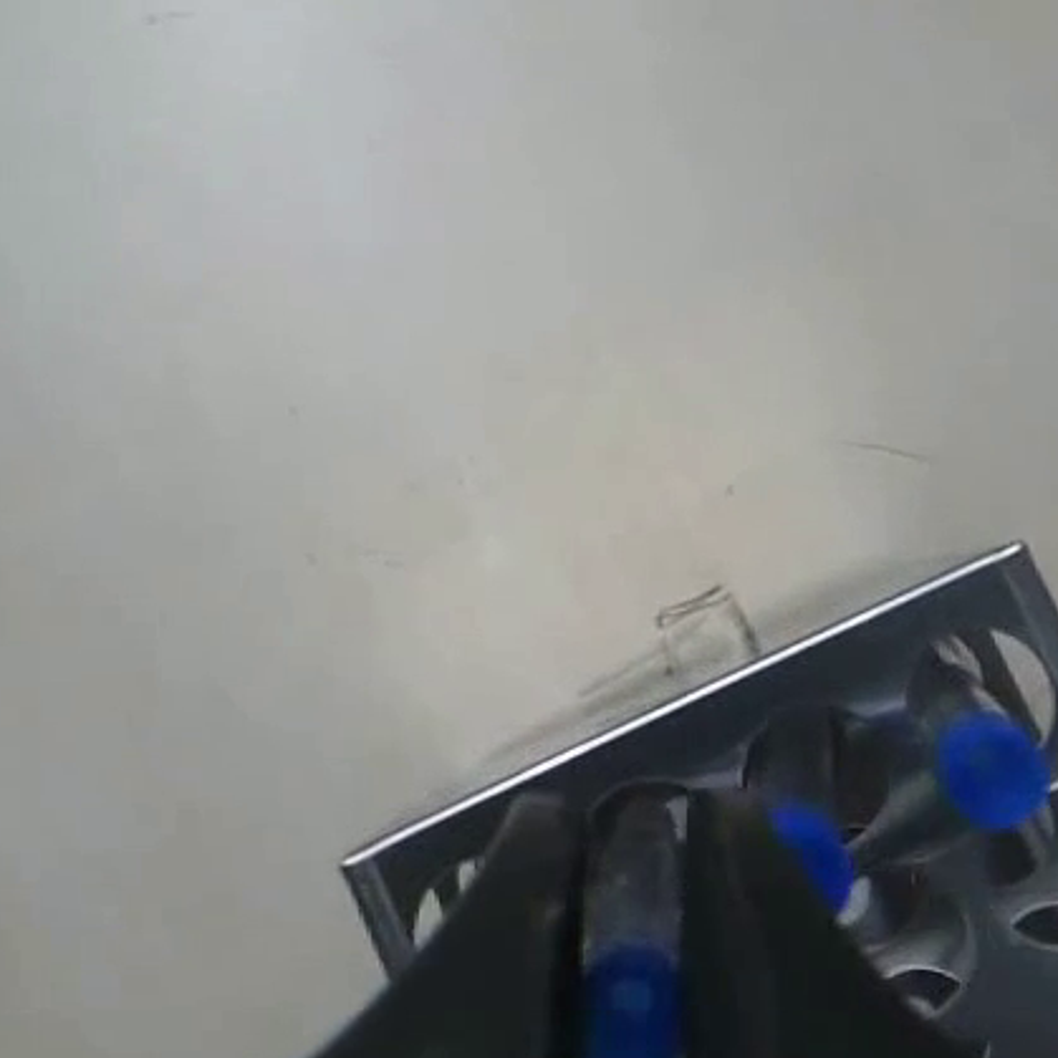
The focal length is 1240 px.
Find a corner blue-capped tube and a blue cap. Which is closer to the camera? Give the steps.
Corner blue-capped tube: at (627, 1008), depth: about 10.6 cm
Blue cap: at (991, 763), depth: about 14.2 cm
Comparison: 10.6 < 14.2
Closer to the camera: corner blue-capped tube
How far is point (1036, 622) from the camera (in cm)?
17.9
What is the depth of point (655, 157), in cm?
27.4
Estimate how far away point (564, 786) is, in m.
0.18
